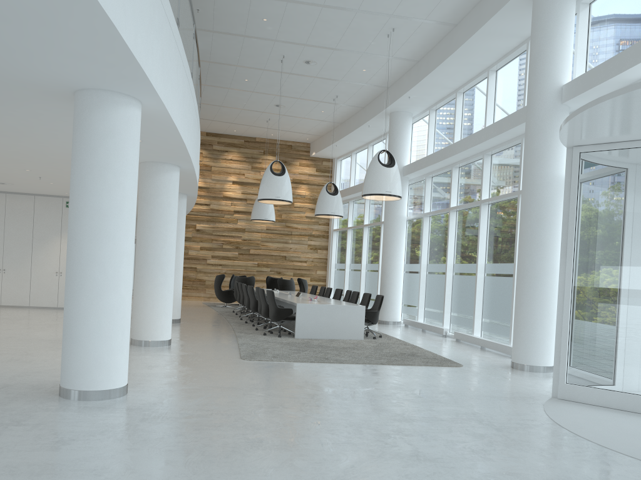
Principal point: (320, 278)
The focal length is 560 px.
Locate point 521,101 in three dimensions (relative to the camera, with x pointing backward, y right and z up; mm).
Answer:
(-11151, 4043, 3558)

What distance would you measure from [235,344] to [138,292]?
1995 millimetres

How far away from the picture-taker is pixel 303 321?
1148 cm

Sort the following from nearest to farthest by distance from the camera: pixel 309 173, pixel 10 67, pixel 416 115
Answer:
pixel 10 67, pixel 416 115, pixel 309 173

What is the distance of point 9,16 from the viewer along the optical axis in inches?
155

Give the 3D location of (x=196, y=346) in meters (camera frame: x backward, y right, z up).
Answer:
(-9.64, -2.15, -1.19)

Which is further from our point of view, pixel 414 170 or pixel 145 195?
pixel 414 170

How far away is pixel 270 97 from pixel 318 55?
12.5 ft

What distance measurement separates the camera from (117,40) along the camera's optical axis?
4263 millimetres

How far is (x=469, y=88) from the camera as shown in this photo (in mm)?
13497

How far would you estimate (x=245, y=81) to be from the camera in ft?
51.7

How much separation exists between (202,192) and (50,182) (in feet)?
31.7

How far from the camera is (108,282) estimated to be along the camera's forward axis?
18.3 feet

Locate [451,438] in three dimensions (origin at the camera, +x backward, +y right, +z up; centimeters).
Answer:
(-492, 116, -142)

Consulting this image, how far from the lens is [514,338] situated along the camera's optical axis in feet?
30.0

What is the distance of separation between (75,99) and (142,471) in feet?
12.6

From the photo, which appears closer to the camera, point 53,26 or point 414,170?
point 53,26

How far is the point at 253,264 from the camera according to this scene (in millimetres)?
22469

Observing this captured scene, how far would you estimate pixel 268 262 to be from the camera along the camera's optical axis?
74.2 feet

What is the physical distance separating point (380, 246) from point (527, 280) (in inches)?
380

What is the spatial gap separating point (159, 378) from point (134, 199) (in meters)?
2.28

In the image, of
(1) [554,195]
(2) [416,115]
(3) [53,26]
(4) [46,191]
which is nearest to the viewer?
(3) [53,26]
